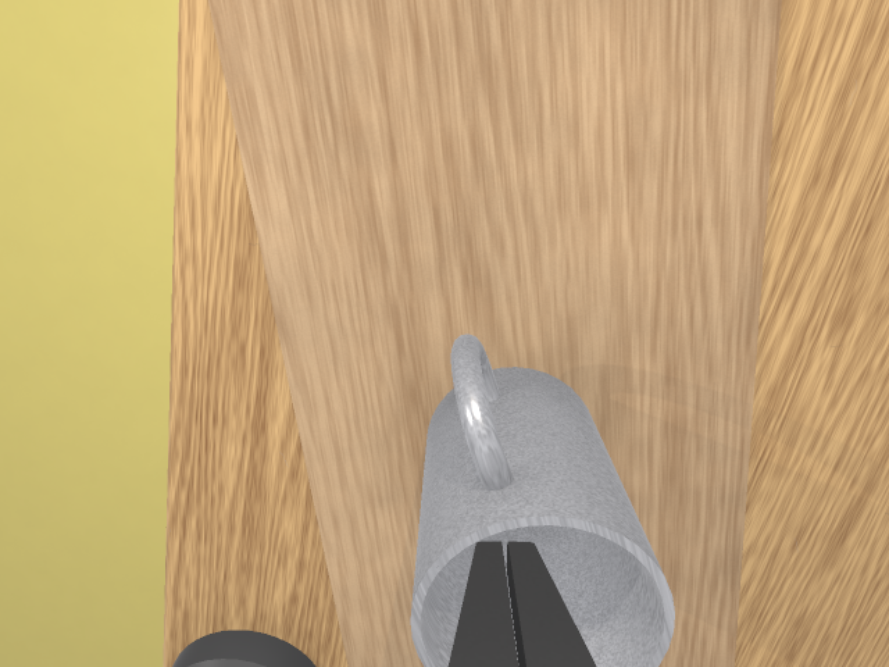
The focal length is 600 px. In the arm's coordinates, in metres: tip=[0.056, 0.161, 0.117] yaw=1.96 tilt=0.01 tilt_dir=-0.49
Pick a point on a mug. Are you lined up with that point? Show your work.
Mug: pixel (531, 493)
Spot straight below the gripper: (475, 301)
Error right in the image ≈ 0.014 m
Error up in the image ≈ -0.032 m
Image right, in the arm's axes = (cos(yaw), sin(yaw)) = (cos(1.96), sin(1.96)) = (-0.379, 0.925)
Image up, in the arm's axes = (-sin(yaw), cos(yaw)) = (-0.925, -0.379)
Move = error right · image right + error up · image up = 0.014 · (-0.379, 0.925) + (-0.032) · (-0.925, -0.379) = (0.024, 0.025) m
Target = tip + move = (0.056, 0.161) + (0.024, 0.025) = (0.080, 0.186) m
Distance to move = √(0.024² + 0.025²) = 0.035 m
Lined up (within 0.02 m)? 0.035 ≥ 0.02, so no
